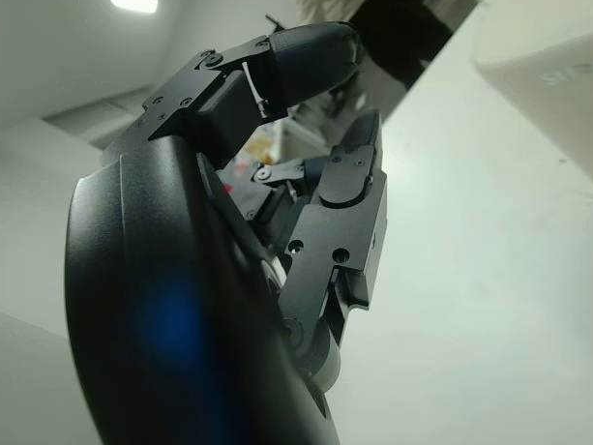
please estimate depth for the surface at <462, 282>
The depth of the surface at <462, 282> is 7.9 in.
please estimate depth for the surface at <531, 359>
The depth of the surface at <531, 359> is 5.8 in.
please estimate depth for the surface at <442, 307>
The depth of the surface at <442, 307> is 8.1 in.
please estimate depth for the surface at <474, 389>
The depth of the surface at <474, 389> is 6.5 in.
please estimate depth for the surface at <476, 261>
The depth of the surface at <476, 261> is 7.7 in.
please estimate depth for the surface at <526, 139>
The depth of the surface at <526, 139> is 7.8 in.
